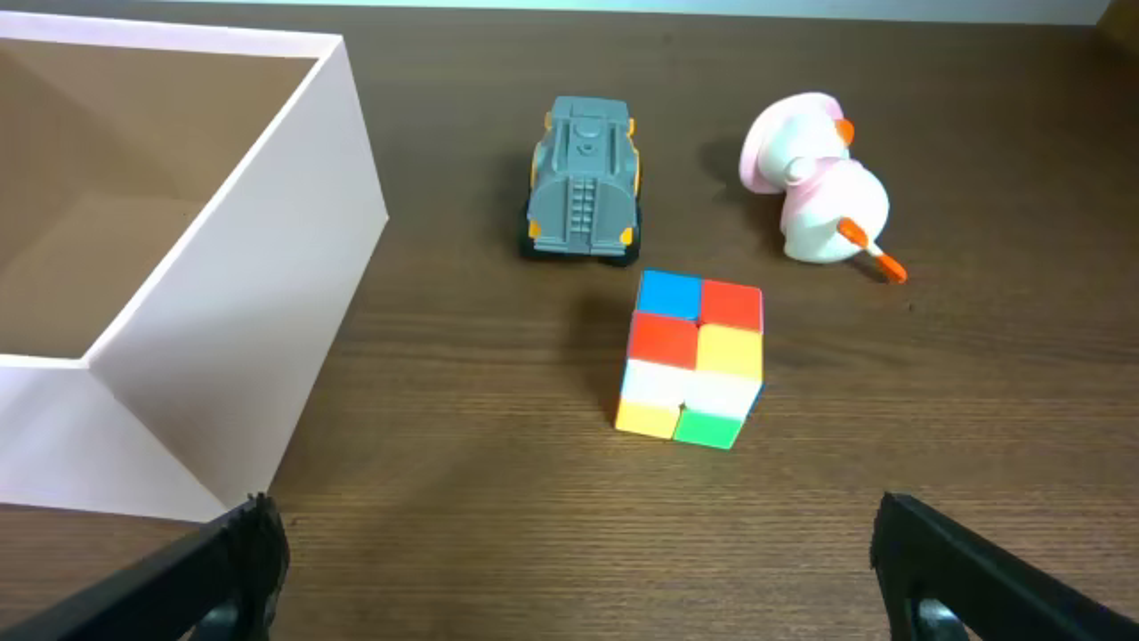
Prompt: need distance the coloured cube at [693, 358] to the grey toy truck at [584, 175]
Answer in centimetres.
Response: Close to 10.1 cm.

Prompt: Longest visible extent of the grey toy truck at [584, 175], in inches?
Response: close to 3.1 in

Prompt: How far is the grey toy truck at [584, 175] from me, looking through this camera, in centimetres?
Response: Close to 26.1 cm.

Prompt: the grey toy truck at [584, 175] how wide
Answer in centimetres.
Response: I'd estimate 5.1 cm.

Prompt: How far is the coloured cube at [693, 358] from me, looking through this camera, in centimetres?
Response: Close to 21.0 cm.

